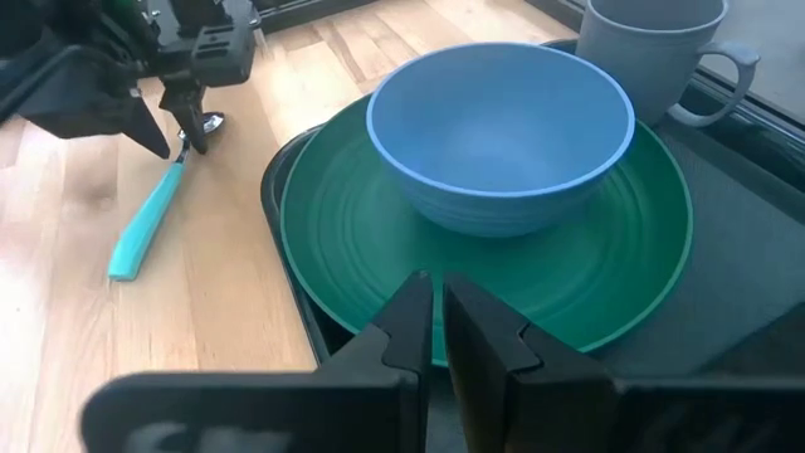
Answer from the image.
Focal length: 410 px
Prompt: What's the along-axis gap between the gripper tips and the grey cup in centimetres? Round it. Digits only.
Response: 19

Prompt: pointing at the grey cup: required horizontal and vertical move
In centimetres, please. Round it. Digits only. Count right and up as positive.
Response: 14, 8

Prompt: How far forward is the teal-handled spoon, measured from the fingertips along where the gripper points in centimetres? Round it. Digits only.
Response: 17

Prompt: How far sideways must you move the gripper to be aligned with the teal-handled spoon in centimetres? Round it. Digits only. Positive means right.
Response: -21

